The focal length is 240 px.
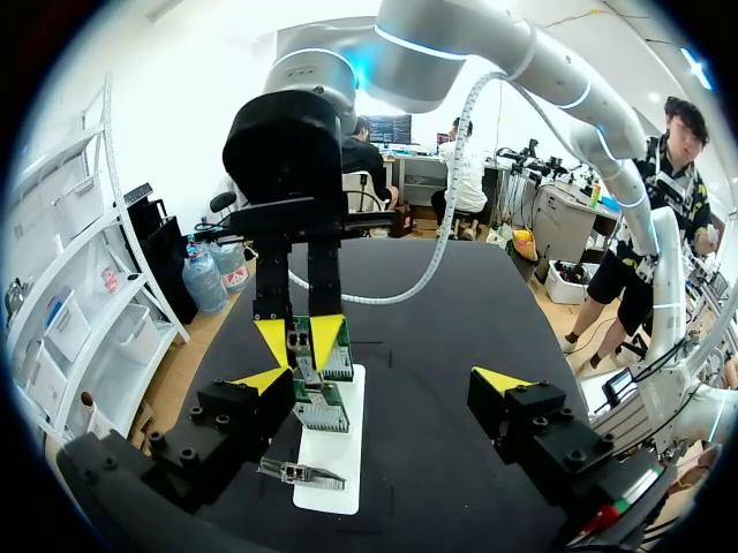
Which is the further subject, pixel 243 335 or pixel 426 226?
pixel 426 226

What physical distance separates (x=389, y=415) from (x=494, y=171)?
260.5cm

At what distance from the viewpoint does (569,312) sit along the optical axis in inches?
57.33

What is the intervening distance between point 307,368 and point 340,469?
0.610ft

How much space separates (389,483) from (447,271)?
1.532 feet

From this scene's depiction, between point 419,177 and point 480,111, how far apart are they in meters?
1.157

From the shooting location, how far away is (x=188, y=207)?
5.092ft

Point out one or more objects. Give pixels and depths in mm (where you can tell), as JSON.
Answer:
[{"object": "optical module", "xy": [301, 336], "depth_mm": 150}, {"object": "stand", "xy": [329, 467]}]

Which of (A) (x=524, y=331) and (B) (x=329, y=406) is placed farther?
(A) (x=524, y=331)

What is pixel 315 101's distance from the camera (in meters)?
0.096

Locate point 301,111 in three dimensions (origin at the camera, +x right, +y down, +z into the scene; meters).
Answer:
(-0.037, -0.081, 0.089)

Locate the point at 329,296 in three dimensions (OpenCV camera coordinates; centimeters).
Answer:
(-3.3, 1.0, 15.4)

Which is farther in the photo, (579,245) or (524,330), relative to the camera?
(579,245)

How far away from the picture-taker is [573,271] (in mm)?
1475

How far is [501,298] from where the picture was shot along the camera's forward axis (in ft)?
1.601

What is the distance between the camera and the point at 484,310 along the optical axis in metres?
0.463

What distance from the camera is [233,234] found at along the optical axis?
150 millimetres

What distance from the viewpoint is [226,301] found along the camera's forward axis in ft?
4.955
